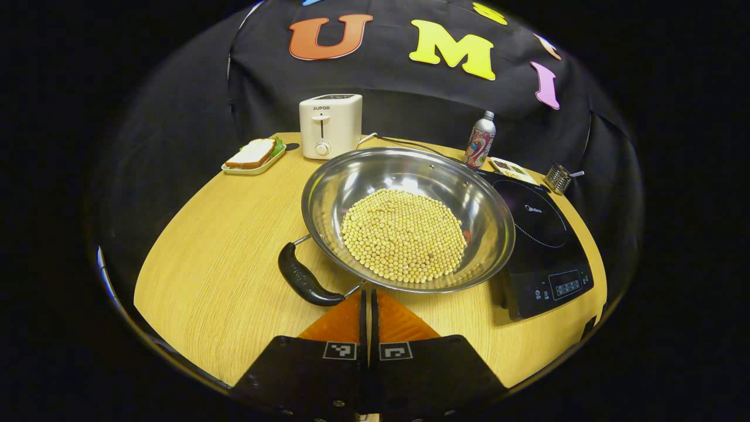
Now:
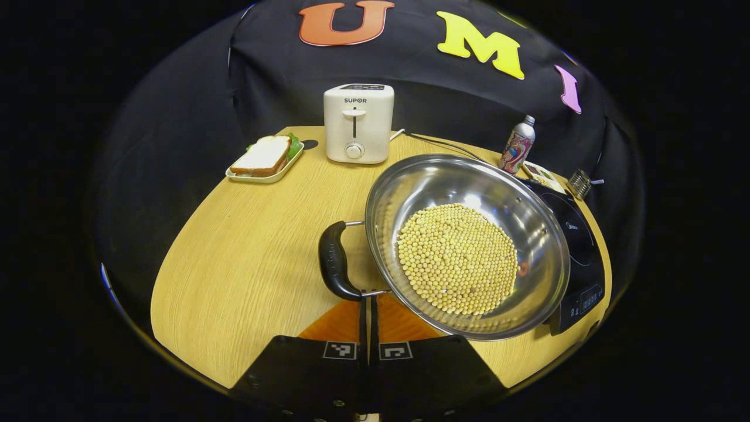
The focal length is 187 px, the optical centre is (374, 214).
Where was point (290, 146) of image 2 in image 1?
[274, 146]
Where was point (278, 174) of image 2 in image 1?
[262, 167]
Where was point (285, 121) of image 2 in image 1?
[275, 127]
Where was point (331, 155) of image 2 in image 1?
[305, 153]
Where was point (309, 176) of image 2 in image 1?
[287, 169]
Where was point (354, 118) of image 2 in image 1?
[321, 122]
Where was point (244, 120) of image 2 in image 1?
[240, 125]
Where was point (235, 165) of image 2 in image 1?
[230, 161]
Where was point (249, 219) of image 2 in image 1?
[236, 199]
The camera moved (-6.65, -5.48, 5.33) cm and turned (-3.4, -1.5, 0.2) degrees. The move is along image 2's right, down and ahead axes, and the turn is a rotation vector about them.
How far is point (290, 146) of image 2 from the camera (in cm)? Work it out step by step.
Same point in image 1: (274, 146)
Lens distortion: too large to triangulate
Depth by eye ≈ 32.0 cm
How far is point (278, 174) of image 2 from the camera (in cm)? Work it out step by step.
Same point in image 1: (262, 167)
Lens distortion: too large to triangulate
Depth by eye ≈ 27.6 cm
